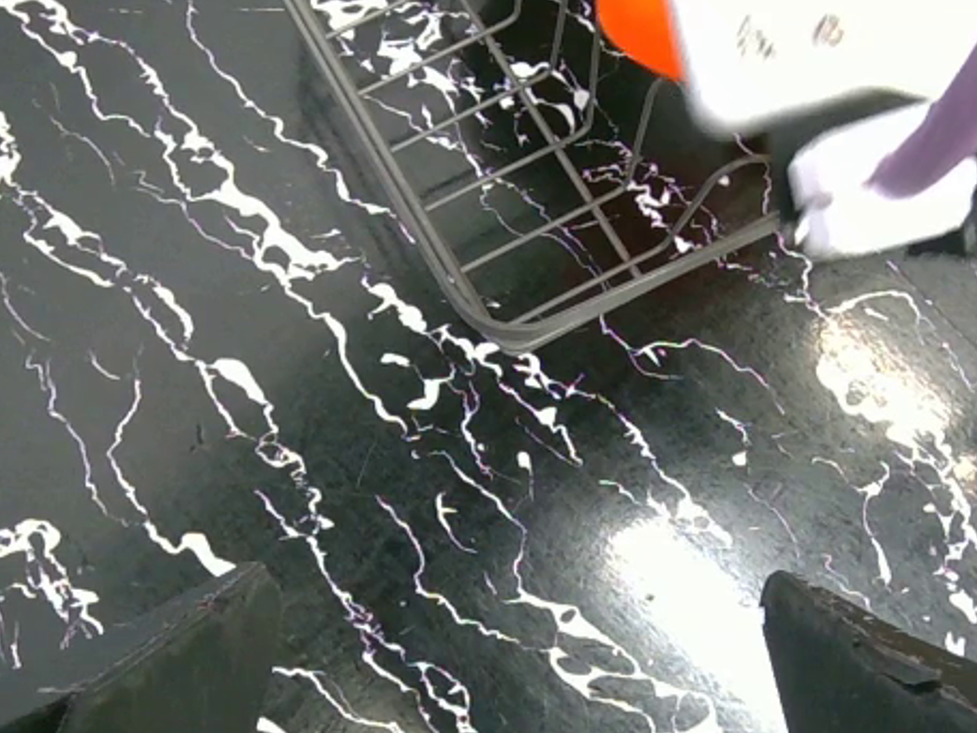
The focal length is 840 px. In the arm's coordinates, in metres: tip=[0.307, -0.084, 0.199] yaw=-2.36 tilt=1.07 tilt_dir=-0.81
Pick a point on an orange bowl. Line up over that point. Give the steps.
Orange bowl: at (633, 9)
Spot straight below the gripper: (507, 627)
Error right in the picture ≈ 0.033 m
Error up in the picture ≈ 0.184 m
Picture right, in the arm's axes = (cos(yaw), sin(yaw)) = (cos(-2.36), sin(-2.36)) = (-0.710, -0.704)
Picture up, in the arm's axes = (-sin(yaw), cos(yaw)) = (0.704, -0.710)
Move = error right · picture right + error up · picture up = 0.033 · (-0.710, -0.704) + 0.184 · (0.704, -0.710) = (0.106, -0.154) m
New position = tip + move = (0.307, -0.084) + (0.106, -0.154) = (0.413, -0.238) m
Distance to move = √(0.106² + (-0.154)²) = 0.187 m
Already lined up (within 0.02 m)? 0.187 ≥ 0.02, so no
